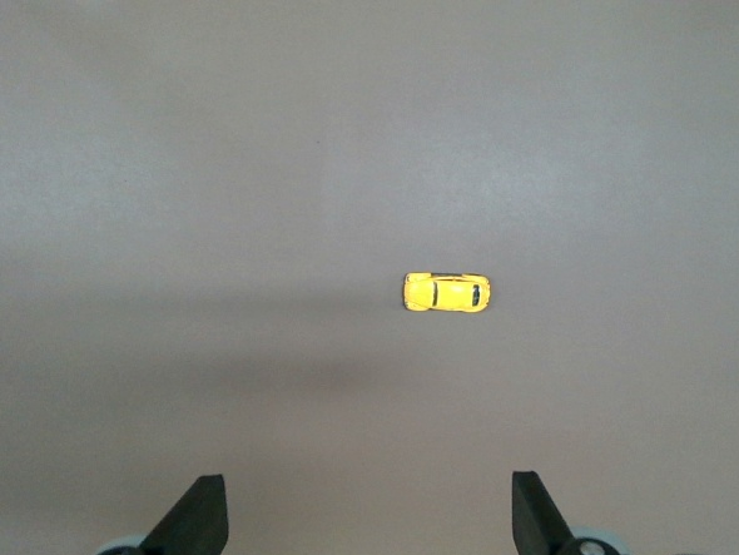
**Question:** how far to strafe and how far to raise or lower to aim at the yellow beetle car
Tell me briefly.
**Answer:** 0.044 meters to the right and 0.023 meters up, roughly.

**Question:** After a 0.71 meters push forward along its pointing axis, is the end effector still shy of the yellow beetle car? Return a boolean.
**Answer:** false

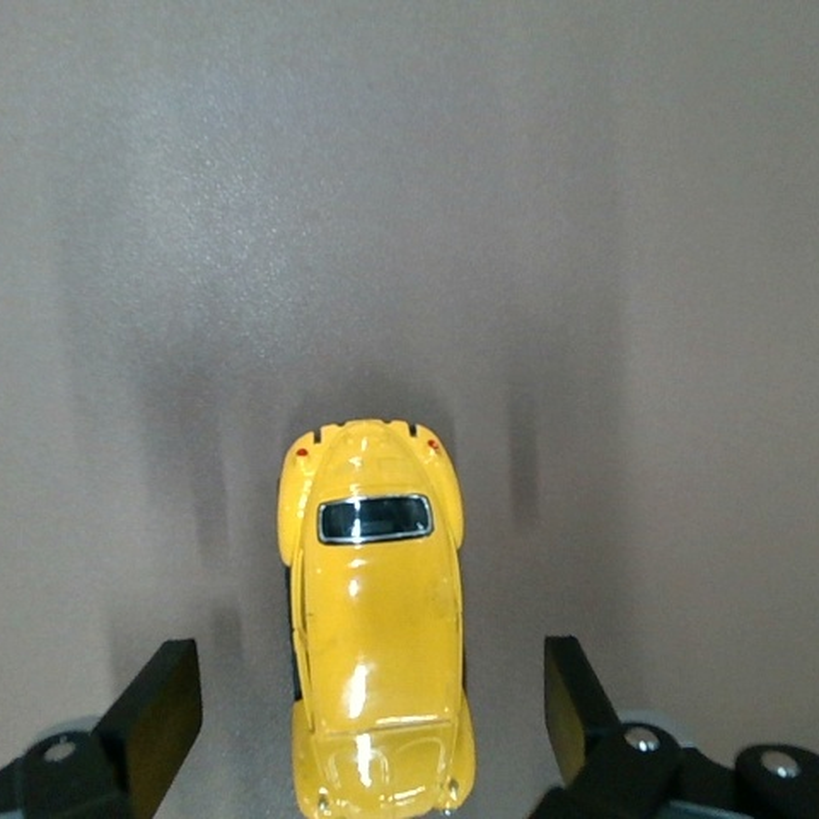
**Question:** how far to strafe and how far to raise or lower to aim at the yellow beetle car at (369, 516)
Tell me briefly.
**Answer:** 0.001 meters to the left and 0.035 meters up, roughly.

